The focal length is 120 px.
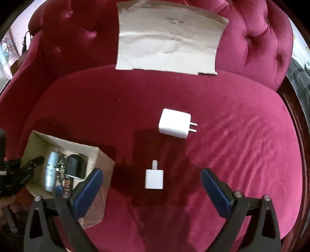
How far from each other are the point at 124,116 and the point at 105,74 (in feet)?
0.636

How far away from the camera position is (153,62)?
1.004ft

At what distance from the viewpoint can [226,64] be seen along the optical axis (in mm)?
297

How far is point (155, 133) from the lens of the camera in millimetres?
223

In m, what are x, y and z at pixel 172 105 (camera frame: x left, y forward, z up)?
(-0.042, 0.247, 0.061)

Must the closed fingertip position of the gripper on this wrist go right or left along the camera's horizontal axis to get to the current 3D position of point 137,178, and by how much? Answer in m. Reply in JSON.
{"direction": "left", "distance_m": 0.028}

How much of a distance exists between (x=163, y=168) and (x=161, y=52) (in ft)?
1.049

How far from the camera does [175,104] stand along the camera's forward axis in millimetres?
249

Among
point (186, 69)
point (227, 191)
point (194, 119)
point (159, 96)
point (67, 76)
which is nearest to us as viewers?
point (227, 191)

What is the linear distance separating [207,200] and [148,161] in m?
0.126

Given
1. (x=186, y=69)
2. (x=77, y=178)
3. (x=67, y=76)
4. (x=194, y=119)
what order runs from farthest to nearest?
1. (x=67, y=76)
2. (x=186, y=69)
3. (x=194, y=119)
4. (x=77, y=178)

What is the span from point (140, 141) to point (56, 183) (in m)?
0.211

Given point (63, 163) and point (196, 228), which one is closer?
point (196, 228)

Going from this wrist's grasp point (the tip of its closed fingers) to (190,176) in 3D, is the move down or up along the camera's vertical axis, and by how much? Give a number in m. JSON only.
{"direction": "down", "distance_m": 0.036}

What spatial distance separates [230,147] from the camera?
0.659ft

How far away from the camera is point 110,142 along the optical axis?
8.65 inches

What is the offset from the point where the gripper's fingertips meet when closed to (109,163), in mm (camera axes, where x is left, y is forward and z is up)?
(73, 49, -11)

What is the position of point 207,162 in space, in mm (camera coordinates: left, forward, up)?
(-96, 194, -51)

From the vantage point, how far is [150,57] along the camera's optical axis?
0.996 ft

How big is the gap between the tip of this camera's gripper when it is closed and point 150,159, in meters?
0.074

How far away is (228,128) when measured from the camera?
0.217 metres

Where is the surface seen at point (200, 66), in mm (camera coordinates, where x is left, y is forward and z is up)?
(-142, 296, 203)

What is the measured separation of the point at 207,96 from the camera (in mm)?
254

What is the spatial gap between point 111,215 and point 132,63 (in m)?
0.384

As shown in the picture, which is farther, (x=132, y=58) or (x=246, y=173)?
(x=132, y=58)

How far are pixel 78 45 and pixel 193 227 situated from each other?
61.7cm
